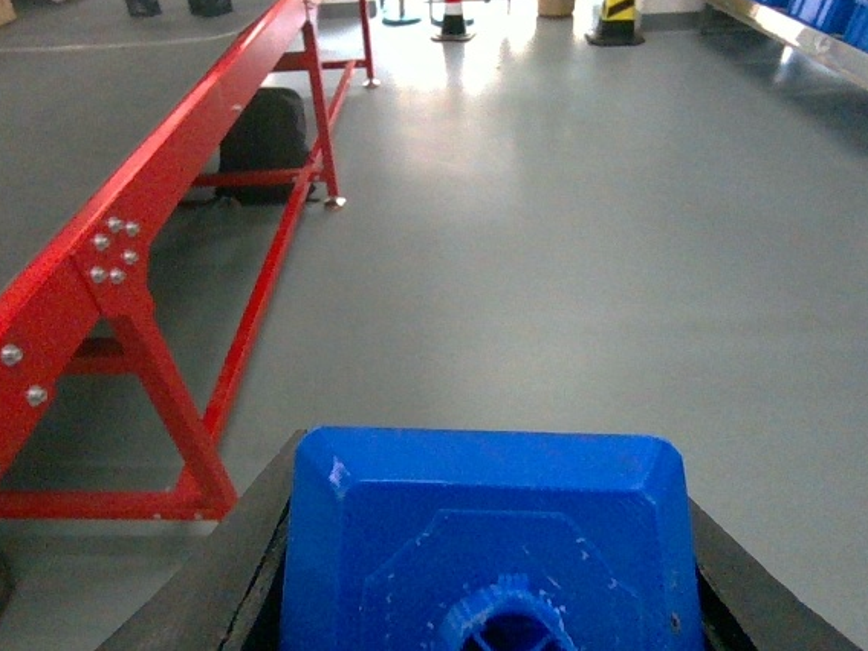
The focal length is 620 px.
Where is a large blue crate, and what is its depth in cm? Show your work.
Pixel: (437, 540)
Endpoints: (289, 539), (691, 539)
Span in the image = 691 - 289 = 402 px
Actual span ≈ 4.3 cm
Distance = focal length × actual span / span in the image = 620 × 4.3 / 402 = 6.6 cm
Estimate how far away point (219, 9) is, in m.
1.52
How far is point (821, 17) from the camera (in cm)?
260.5
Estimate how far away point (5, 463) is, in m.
0.56
